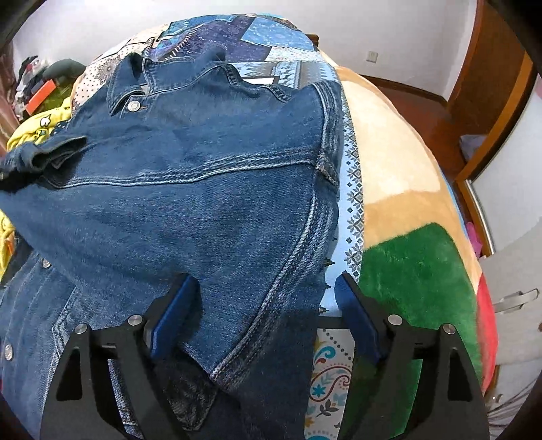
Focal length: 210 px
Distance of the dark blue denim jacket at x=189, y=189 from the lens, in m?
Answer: 0.121
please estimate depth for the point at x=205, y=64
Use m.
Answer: 0.192
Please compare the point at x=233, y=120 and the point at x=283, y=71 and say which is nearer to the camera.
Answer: point at x=233, y=120
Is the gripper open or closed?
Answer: Open
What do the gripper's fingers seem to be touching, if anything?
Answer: Possibly the blue clothing; it's hard to tell
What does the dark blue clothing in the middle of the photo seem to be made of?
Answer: It seems to be made of denim.
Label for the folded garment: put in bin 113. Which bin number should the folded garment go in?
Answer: The folded garment should go in bin 113.
